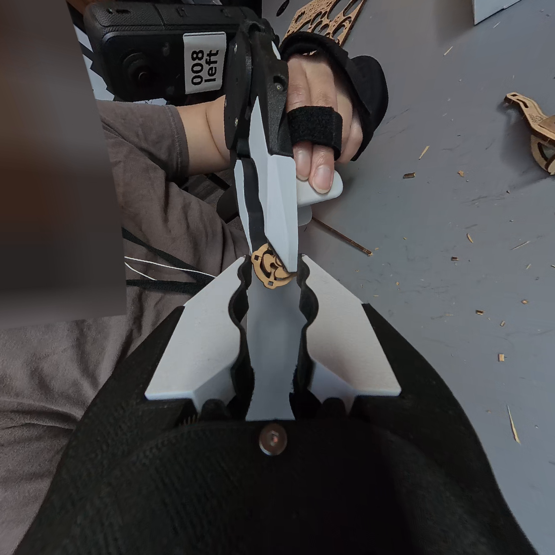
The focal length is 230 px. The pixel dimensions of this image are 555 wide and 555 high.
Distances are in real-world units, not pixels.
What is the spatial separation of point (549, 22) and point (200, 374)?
1.083 ft

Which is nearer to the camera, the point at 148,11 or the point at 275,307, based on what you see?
the point at 148,11

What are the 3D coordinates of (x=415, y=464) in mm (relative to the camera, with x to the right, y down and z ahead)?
(27, 37, 46)

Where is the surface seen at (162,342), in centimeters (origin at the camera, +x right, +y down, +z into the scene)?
(-3.8, 2.2, 7.8)

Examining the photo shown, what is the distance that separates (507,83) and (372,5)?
0.249m

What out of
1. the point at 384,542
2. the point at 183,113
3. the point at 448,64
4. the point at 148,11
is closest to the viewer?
the point at 384,542

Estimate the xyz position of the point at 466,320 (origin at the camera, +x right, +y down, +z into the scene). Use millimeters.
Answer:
(128, 29, 157)

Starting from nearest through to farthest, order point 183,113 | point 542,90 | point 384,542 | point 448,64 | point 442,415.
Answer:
point 384,542 < point 442,415 < point 542,90 < point 448,64 < point 183,113

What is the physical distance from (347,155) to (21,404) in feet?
1.151

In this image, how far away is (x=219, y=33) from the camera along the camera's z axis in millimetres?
152

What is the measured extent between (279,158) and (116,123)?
0.320 metres

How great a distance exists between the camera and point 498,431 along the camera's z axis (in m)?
0.134

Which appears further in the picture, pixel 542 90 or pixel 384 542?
pixel 542 90

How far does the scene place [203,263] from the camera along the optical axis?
0.340m

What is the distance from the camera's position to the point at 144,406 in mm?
60

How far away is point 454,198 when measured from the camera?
0.182m

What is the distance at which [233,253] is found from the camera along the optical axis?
1.240ft

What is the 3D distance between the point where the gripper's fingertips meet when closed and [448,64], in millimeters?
252

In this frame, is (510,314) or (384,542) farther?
(510,314)

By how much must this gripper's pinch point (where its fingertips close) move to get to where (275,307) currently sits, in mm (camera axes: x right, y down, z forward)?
(0, 49, 118)

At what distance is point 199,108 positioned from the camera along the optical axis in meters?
0.374

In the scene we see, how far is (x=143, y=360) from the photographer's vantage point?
7.2 cm

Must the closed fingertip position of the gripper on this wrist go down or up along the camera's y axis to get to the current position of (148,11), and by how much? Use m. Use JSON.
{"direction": "up", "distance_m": 0.140}

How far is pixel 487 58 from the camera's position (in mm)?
195

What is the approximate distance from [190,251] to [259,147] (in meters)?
0.225

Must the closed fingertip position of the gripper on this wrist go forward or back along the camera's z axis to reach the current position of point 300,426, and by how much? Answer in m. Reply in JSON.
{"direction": "back", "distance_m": 0.101}

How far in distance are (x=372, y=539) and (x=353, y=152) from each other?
0.216 m
